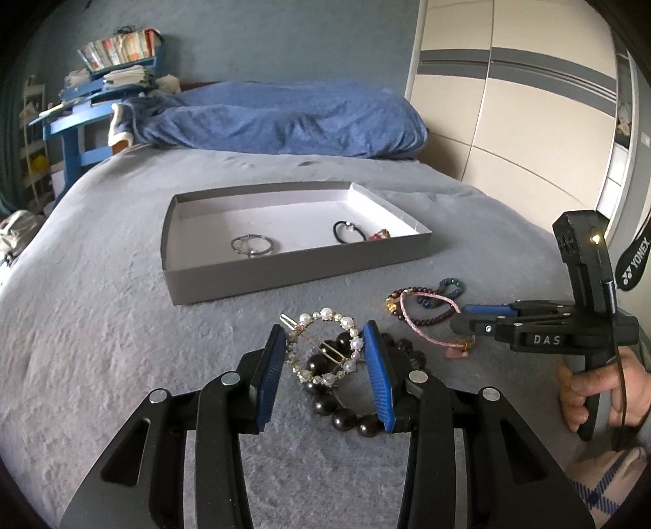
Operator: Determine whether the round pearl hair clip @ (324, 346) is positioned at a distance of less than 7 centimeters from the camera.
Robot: No
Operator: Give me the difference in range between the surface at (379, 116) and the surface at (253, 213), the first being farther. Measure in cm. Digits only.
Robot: 59.0
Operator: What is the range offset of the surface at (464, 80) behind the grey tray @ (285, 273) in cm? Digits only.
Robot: 92.7
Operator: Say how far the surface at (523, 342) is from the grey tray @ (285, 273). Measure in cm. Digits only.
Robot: 19.6
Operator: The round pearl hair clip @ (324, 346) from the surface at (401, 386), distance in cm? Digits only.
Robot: 9.6
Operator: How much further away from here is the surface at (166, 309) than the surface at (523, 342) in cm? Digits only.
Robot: 5.3
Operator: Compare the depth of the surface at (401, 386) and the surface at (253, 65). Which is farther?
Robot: surface at (253, 65)
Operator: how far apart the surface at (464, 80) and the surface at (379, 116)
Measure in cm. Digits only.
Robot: 96.7
